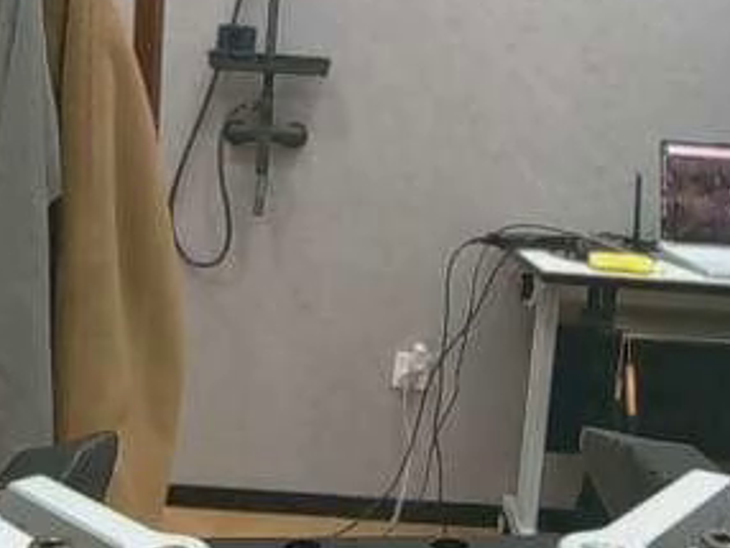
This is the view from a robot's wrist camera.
Nearer to camera: the spot at pixel column 483, row 29, or the spot at pixel column 667, row 324?
a) the spot at pixel column 667, row 324
b) the spot at pixel column 483, row 29
-> a)
Guess how far the spot at pixel column 394, row 378 is from the lens.
a) 3.78 meters
b) 2.50 meters
c) 5.70 meters
-> b)
I'd like to know the distance between the spot at pixel column 483, row 29 and the spot at pixel column 394, row 378.
a) 0.87 meters
b) 1.59 meters
c) 0.48 meters
-> a)
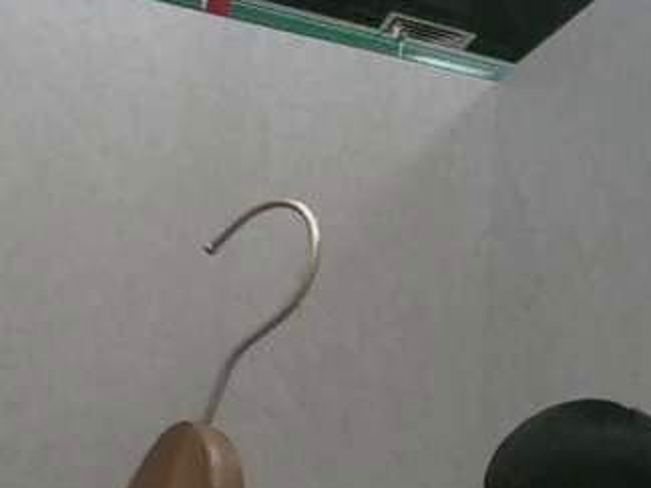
Nearer to camera: the spot at pixel column 495, row 211, or the spot at pixel column 336, row 470?
a) the spot at pixel column 495, row 211
b) the spot at pixel column 336, row 470
-> b)
Guess how far the spot at pixel column 507, row 197 is from the lens.
a) 1.93 meters
b) 3.54 meters
c) 1.06 meters
d) 0.58 meters
-> a)
I'd like to know the distance between the spot at pixel column 649, row 205 and the spot at pixel column 137, row 205.
a) 1.00 meters
b) 1.96 meters
-> a)
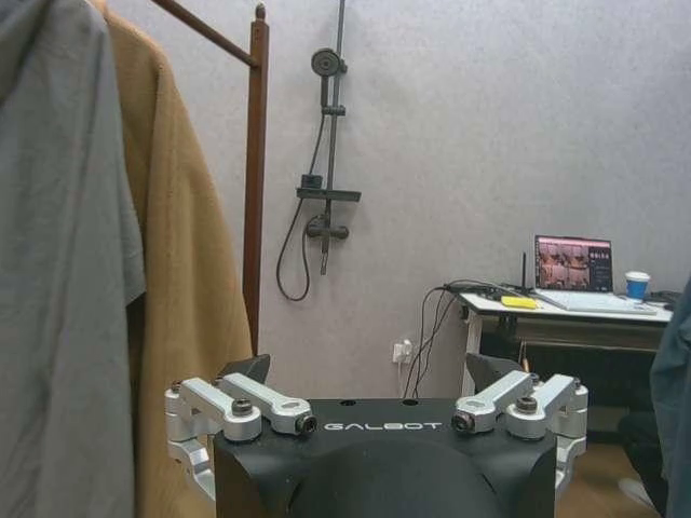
Nearer to camera: the spot at pixel column 27, row 86, or the spot at pixel column 306, row 150?
a) the spot at pixel column 306, row 150
b) the spot at pixel column 27, row 86
-> b)
Guess how far the spot at pixel column 624, row 485 is from the lens.
a) 3.76 meters
b) 8.18 meters
c) 0.79 meters
d) 1.73 meters
-> d)
I'd like to know the distance between the spot at pixel column 545, row 18 and the spot at pixel column 355, row 68.
a) 0.48 meters
b) 0.86 meters
c) 0.26 meters
d) 1.56 meters
-> b)
